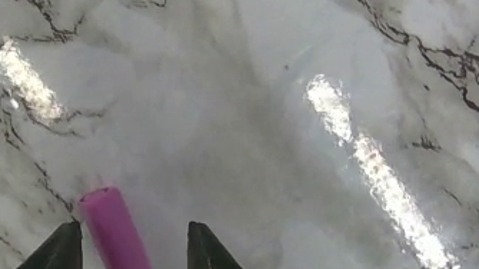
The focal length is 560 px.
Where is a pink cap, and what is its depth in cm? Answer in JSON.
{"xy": [103, 208], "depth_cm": 16.3}
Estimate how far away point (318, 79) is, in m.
0.156
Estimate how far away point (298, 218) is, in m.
0.166
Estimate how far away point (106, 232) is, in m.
0.164
